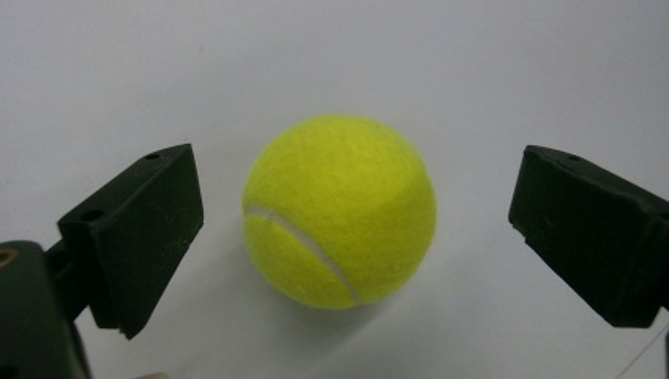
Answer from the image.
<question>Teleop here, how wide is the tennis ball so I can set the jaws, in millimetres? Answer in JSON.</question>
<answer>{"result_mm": 60}</answer>
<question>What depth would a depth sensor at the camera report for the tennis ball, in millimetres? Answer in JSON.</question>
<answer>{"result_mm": 90}</answer>
